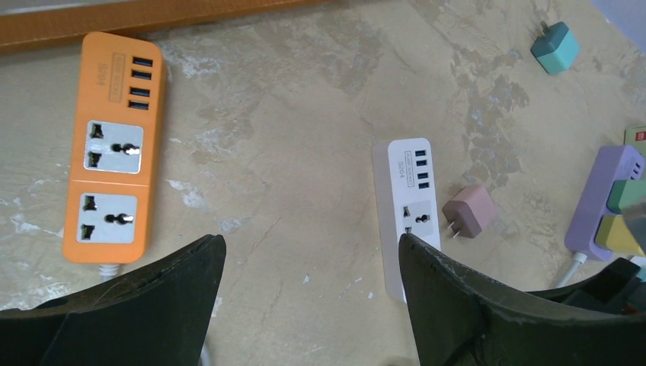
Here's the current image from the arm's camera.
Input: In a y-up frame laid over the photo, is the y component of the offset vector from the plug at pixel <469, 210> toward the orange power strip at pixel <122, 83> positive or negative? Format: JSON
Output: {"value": "positive"}
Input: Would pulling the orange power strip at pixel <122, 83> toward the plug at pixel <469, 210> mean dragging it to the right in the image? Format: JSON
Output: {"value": "yes"}
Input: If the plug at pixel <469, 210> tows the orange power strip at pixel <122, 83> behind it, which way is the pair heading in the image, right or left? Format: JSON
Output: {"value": "right"}
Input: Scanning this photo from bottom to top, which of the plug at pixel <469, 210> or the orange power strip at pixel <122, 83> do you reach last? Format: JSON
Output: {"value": "the orange power strip"}
